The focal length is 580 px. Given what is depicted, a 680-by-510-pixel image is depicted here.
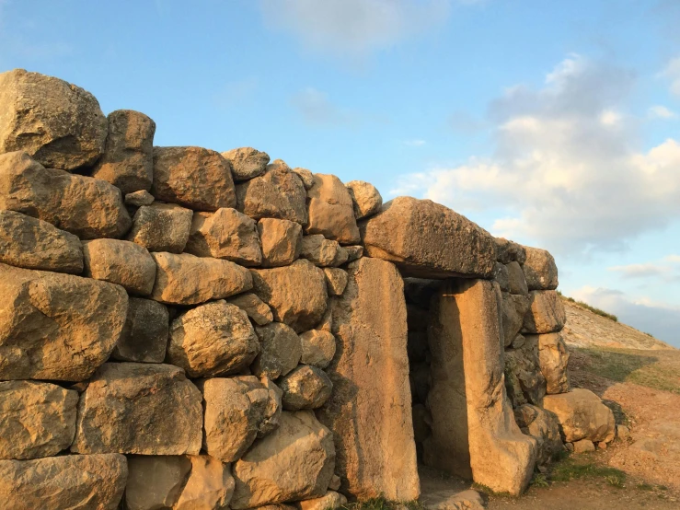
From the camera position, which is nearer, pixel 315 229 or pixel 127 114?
pixel 127 114

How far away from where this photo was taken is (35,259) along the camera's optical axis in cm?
353

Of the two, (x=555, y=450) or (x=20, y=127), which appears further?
(x=555, y=450)

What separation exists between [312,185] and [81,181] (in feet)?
7.08

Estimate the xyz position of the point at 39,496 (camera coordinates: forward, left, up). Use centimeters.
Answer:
(325, 170, -136)

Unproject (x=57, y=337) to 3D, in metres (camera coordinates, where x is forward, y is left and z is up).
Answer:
(3.50, 1.71, -0.50)

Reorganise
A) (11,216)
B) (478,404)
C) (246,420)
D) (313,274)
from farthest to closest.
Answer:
(478,404)
(313,274)
(246,420)
(11,216)

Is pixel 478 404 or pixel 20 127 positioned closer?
pixel 20 127

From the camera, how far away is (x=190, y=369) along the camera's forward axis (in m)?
4.14

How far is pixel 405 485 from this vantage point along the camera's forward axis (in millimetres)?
5184

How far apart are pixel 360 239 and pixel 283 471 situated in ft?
7.63

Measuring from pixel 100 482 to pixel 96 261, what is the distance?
1360 mm

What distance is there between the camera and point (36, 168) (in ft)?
12.1

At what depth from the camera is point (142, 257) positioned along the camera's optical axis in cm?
395

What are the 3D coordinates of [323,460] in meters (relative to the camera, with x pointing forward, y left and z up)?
(4.54, 0.13, -1.62)

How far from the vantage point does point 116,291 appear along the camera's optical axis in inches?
146

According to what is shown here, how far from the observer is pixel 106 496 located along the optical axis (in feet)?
11.5

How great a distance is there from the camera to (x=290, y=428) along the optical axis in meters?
4.54

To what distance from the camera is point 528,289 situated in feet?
27.4

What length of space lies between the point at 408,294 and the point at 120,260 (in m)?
4.59

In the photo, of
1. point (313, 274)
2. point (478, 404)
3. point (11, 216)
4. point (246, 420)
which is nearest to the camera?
point (11, 216)

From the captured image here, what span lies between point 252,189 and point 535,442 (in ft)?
13.9

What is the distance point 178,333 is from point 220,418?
67 cm
